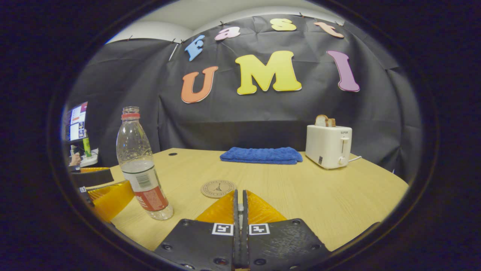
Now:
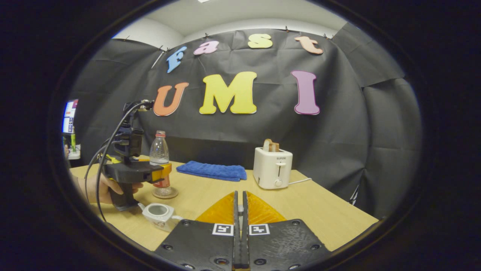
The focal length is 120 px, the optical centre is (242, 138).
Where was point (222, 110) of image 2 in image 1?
[264, 89]
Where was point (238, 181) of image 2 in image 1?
[295, 164]
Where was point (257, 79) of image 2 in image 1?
[295, 57]
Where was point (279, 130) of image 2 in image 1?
[327, 106]
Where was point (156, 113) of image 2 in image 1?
[185, 101]
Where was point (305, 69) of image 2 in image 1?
[336, 49]
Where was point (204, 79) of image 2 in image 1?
[237, 60]
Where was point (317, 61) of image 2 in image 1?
[343, 43]
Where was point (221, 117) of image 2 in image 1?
[263, 96]
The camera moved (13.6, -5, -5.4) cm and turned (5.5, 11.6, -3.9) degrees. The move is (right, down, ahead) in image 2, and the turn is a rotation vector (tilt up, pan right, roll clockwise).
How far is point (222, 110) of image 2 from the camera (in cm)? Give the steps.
In image 1: (264, 89)
Lens distortion: too large to triangulate
Depth by eye ~ 71.0 cm
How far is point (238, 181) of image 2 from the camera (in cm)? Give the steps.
In image 1: (295, 164)
Lens distortion: too large to triangulate
Depth by eye ~ 52.5 cm
